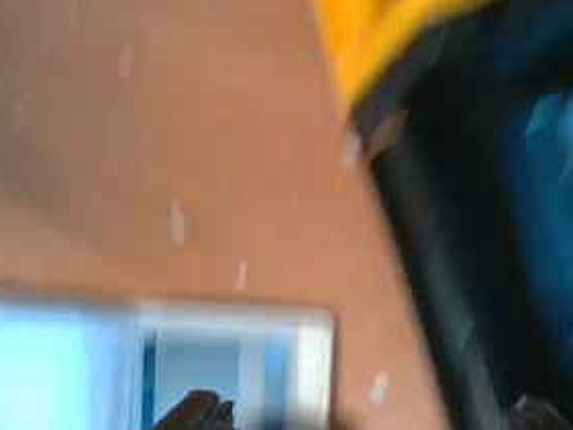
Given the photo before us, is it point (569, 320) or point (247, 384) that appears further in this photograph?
point (247, 384)

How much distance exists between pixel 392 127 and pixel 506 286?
0.180 feet

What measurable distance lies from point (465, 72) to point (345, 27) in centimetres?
4.0

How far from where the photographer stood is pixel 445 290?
0.703 ft

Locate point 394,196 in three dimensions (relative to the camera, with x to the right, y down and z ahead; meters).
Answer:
(0.031, -0.005, 0.226)

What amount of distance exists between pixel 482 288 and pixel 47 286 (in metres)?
0.180

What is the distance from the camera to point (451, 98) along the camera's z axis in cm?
22.1

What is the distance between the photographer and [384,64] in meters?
0.212

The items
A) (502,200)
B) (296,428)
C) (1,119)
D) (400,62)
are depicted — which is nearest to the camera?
(400,62)

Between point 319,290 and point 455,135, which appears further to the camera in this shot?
point 319,290

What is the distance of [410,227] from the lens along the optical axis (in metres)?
0.222

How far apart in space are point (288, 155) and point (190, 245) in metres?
0.049

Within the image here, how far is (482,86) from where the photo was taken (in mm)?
219

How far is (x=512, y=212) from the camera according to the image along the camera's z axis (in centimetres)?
23.0

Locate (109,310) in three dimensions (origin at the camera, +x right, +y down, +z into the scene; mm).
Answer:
(-65, 35, 308)

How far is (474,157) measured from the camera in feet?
0.761

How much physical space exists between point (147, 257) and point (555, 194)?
0.497 feet

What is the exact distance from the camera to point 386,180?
228 millimetres

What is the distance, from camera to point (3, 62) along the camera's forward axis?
339 mm

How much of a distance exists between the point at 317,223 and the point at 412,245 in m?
0.059

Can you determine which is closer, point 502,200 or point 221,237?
point 502,200

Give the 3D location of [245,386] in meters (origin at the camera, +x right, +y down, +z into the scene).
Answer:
(-0.013, 0.058, 0.279)

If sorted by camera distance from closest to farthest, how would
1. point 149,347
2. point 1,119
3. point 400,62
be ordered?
1. point 400,62
2. point 149,347
3. point 1,119
